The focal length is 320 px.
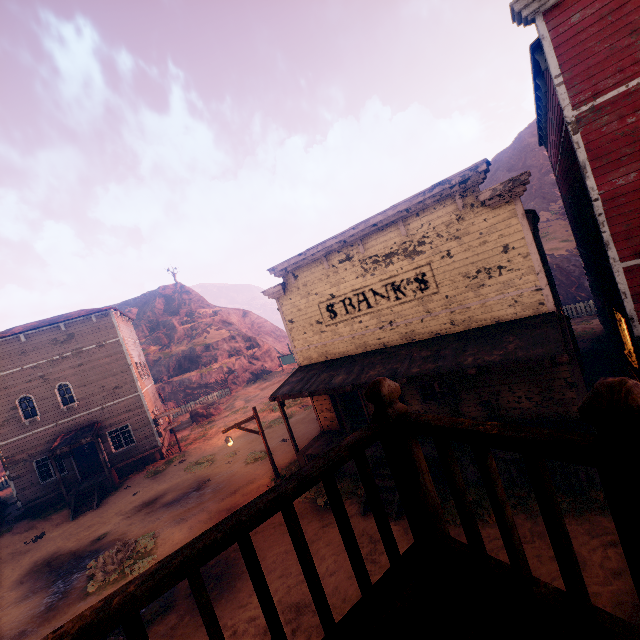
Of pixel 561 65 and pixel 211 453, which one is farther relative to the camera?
pixel 211 453

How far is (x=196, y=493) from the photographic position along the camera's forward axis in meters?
15.5

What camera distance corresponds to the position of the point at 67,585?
11469 mm

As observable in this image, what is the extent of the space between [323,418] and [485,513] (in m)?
7.89

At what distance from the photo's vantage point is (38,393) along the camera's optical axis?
20109 mm

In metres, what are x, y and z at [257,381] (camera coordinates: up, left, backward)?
(-7.83, 7.96, -40.75)

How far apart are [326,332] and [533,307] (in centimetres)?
747

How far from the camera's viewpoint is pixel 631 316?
324 inches

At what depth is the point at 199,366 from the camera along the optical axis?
44344mm

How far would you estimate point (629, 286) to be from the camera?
26.7 ft

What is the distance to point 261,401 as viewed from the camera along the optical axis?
1181 inches

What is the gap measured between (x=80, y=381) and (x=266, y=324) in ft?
159

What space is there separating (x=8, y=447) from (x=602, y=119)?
30.8 m

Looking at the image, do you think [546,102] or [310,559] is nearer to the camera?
[310,559]

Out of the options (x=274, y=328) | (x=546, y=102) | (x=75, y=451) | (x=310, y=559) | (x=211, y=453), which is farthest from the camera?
(x=274, y=328)

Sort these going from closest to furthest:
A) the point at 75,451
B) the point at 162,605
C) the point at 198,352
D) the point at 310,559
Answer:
the point at 310,559 < the point at 162,605 < the point at 75,451 < the point at 198,352

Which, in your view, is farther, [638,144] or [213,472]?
[213,472]

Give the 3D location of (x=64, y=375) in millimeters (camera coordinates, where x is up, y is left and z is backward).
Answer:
(-3591, 16530, -20703)

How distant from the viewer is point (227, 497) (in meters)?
14.0

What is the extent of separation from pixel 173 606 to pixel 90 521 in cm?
1086

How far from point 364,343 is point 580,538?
7993mm

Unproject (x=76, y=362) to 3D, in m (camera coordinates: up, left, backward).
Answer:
(-2.79, 15.99, -21.02)

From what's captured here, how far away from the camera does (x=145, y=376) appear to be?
85.0ft
